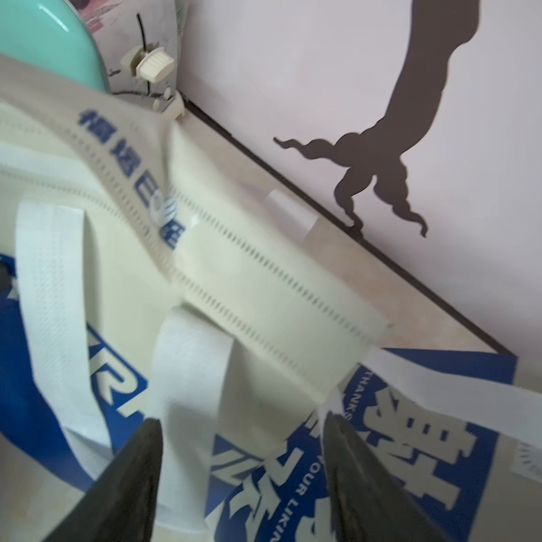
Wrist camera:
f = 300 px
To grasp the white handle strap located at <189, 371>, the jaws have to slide left.
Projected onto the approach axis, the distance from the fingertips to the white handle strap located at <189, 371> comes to 0.014 m.
